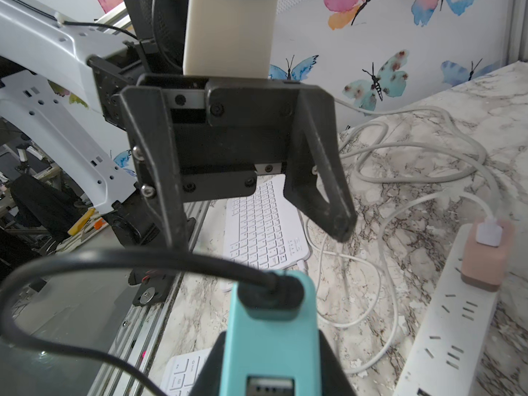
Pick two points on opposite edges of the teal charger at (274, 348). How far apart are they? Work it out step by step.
Real size ~ 2.6 cm
Edges: (224, 348), (319, 348)
Size in pixels = 319 - 224 = 95 px
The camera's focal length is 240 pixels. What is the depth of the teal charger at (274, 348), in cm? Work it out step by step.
Distance from the camera = focal length * real size / size in pixels = 240 * 2.6 / 95 = 6.6 cm
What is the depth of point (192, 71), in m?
0.124
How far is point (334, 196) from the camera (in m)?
0.101
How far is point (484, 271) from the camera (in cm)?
20.1
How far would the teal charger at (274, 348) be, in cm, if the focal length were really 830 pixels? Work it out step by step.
Distance from the camera = focal length * real size / size in pixels = 830 * 2.6 / 95 = 22.7 cm
